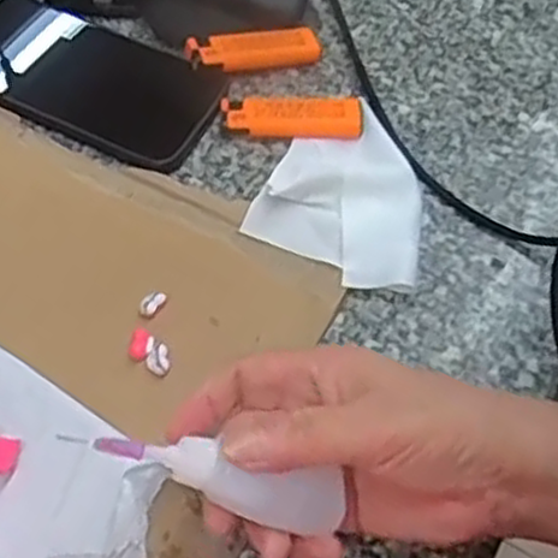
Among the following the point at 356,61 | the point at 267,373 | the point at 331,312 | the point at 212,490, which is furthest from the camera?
the point at 356,61

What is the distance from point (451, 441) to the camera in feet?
1.07

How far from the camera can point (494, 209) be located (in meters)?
0.48

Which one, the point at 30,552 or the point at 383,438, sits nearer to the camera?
the point at 383,438

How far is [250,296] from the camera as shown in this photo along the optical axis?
0.44m

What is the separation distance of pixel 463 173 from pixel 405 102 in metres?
0.06

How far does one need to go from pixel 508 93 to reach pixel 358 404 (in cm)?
27.9

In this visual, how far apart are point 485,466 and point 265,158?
22.5 cm

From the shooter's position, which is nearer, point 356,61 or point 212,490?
point 212,490

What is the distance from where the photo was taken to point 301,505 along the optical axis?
0.32 metres

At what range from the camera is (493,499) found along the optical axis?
34.0cm

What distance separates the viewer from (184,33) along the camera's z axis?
20.85 inches

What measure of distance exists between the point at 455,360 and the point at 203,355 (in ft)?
0.40

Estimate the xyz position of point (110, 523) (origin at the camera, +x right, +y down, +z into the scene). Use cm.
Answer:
(-6.9, 9.9, 36.7)

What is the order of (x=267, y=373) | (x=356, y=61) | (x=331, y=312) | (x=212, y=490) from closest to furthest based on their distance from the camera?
(x=212, y=490), (x=267, y=373), (x=331, y=312), (x=356, y=61)

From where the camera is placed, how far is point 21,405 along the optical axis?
15.44 inches

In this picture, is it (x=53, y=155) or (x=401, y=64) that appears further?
(x=401, y=64)

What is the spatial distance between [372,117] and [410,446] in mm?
237

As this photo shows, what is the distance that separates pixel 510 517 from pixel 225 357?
14.0 centimetres

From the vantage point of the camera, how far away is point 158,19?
1.766ft

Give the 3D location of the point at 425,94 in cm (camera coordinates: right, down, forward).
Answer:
(8.8, -11.2, 52.2)

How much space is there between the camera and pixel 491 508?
0.34 meters

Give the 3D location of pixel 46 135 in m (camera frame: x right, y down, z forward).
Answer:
(-0.134, -0.083, 0.492)
